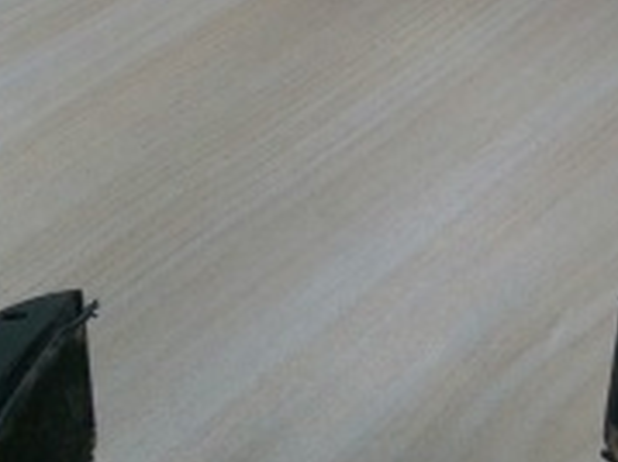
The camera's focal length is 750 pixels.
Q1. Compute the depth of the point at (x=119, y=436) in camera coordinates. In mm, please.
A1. 130mm

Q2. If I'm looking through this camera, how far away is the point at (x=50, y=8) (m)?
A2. 0.191m

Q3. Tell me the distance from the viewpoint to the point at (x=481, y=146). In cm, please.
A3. 16.5cm

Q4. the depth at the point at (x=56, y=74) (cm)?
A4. 17.9cm

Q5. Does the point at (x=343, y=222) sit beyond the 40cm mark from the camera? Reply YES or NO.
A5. NO

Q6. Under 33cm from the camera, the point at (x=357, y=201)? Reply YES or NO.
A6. YES

